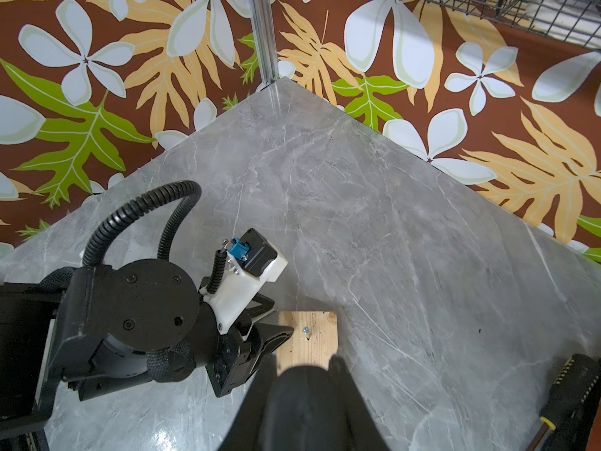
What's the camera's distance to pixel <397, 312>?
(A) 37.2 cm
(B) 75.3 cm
A
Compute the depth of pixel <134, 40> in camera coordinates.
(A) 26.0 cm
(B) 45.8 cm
B
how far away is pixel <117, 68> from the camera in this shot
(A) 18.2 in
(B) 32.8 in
A
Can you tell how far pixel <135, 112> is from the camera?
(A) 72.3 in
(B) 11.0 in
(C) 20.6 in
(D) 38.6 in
C
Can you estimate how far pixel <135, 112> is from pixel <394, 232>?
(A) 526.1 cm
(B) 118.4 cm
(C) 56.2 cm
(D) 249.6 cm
C
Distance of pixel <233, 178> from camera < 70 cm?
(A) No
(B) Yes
B
